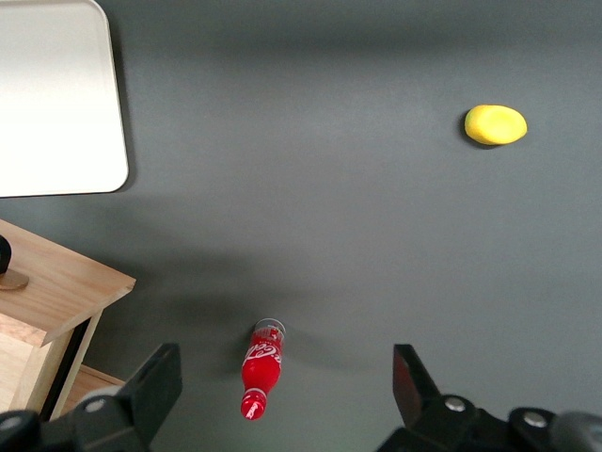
I need the depth offset of point x=515, y=266 relative to point x=9, y=326, please. (Unit: inches)

The gap is 12.1in.

What's the depth of point x=466, y=93 in this frame? (Unit: inches)

Point x=466, y=93 sits about 20.9in away.

What distance is point x=220, y=99 from the camera at? (Unit: inches)

20.9in.

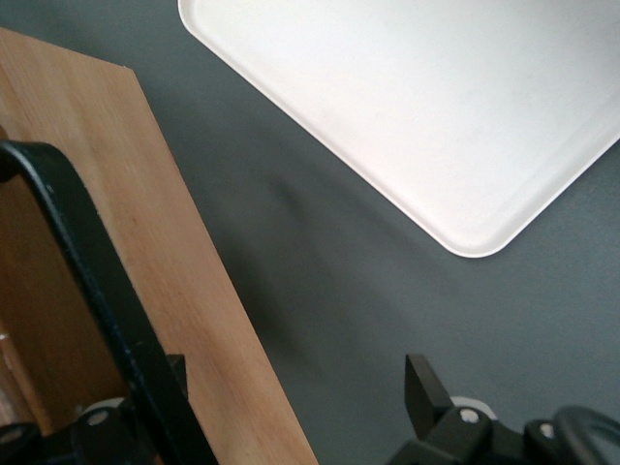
What's the depth of point x=400, y=114 in this frame? (Unit: inches)

Point x=400, y=114 sits about 12.8in away.

What distance is point x=583, y=88 from the camera at? (Unit: inches)

11.1in.

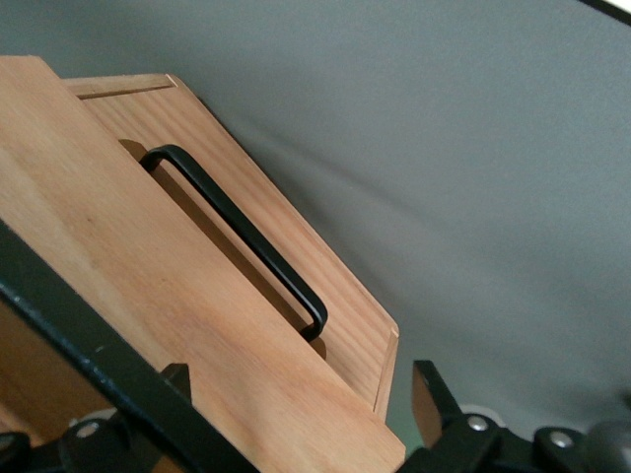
What's the depth of point x=196, y=68 in this frame? (Unit: inches)

Point x=196, y=68 sits about 13.8in away.

What distance is point x=245, y=449 from the camera at? (Unit: inches)

6.4in.

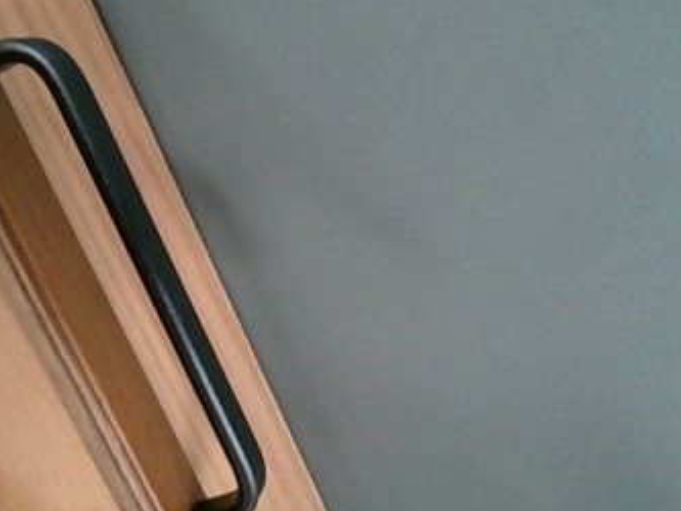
What's the depth of point x=530, y=164 in this frame? (Unit: inches)

Point x=530, y=164 sits about 13.5in away.

What distance is point x=481, y=74 from the camera at? (Unit: inches)

13.2in.

